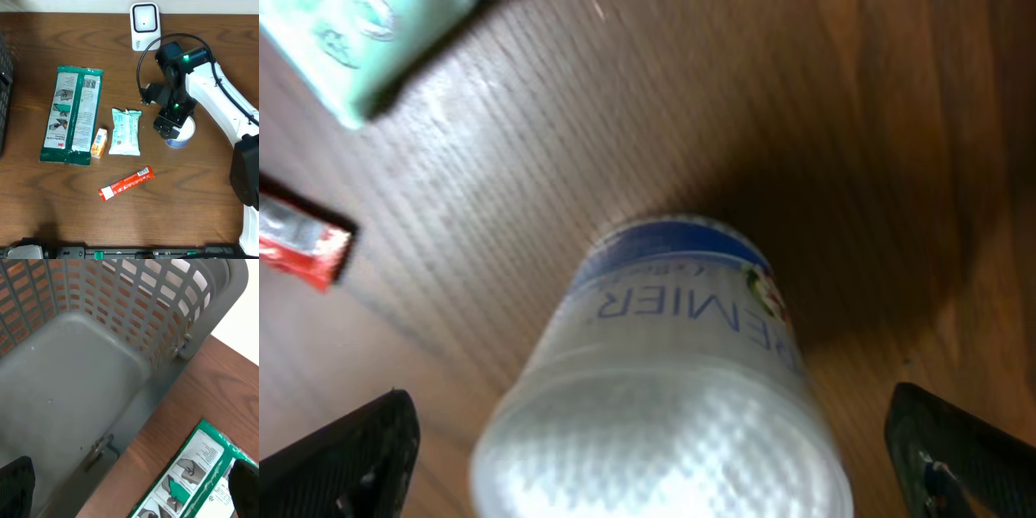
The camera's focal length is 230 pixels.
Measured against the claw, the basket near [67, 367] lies left.
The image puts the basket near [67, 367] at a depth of 0.459 metres.
